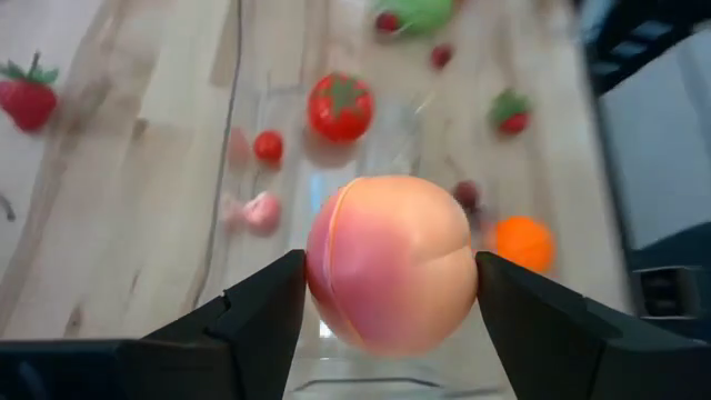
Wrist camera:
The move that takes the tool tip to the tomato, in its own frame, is 2.4 cm left, 3.1 cm up and 18.7 cm forward.
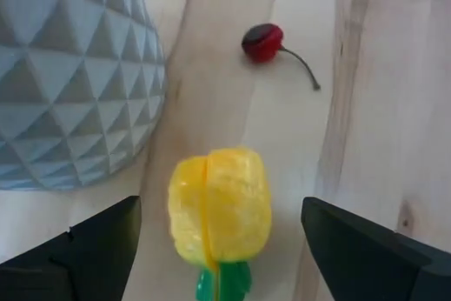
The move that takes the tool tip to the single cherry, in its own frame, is 2.6 cm right, 6.3 cm up and 7.1 cm forward.
